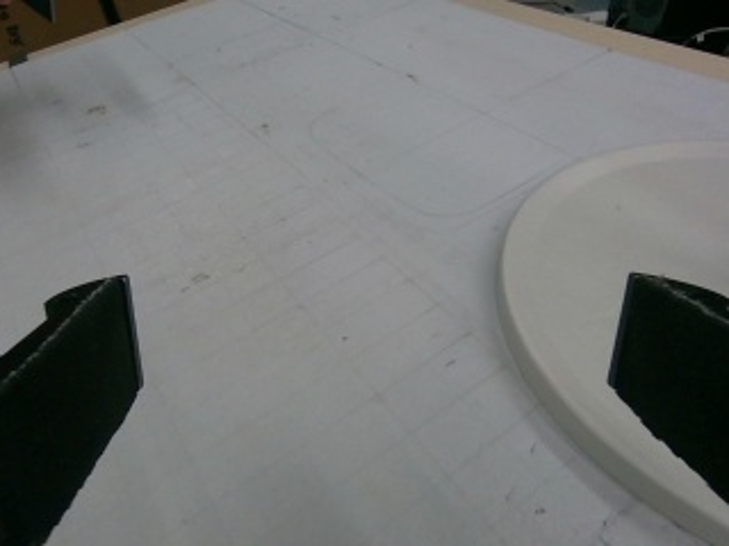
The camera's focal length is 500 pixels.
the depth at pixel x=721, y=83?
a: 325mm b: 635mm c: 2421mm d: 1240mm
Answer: a
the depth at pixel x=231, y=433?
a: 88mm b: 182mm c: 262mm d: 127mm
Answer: b
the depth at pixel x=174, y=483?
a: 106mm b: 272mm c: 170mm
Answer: c
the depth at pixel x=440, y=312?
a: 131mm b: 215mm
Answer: b
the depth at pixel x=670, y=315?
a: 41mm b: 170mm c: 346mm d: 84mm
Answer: d
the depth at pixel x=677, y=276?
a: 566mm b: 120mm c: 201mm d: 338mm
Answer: c
